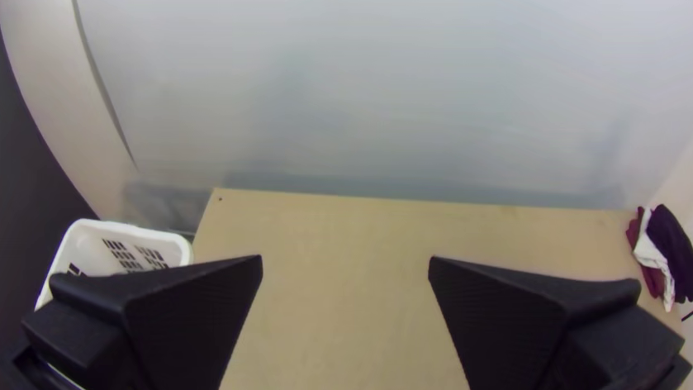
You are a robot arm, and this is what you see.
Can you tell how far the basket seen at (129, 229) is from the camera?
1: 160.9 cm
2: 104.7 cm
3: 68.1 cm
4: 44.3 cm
4
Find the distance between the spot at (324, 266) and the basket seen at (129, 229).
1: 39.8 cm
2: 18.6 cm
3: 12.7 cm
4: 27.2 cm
1
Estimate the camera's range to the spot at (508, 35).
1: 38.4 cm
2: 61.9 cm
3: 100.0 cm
1
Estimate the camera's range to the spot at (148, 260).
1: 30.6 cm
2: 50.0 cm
2
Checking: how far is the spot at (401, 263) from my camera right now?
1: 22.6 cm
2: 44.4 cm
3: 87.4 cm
2
